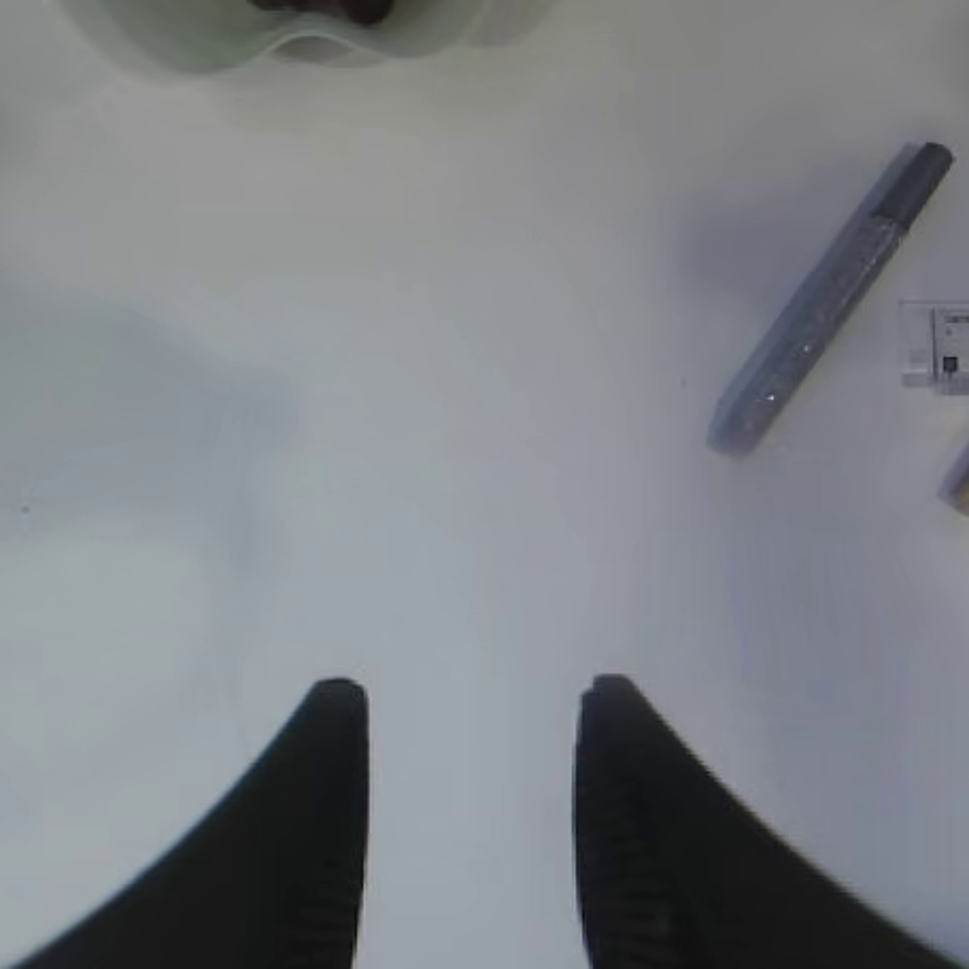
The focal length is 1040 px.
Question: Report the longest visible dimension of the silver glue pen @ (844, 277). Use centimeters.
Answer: around 12.9 cm

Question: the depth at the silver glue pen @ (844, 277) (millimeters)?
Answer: around 357 mm

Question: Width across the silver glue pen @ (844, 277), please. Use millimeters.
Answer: around 19 mm

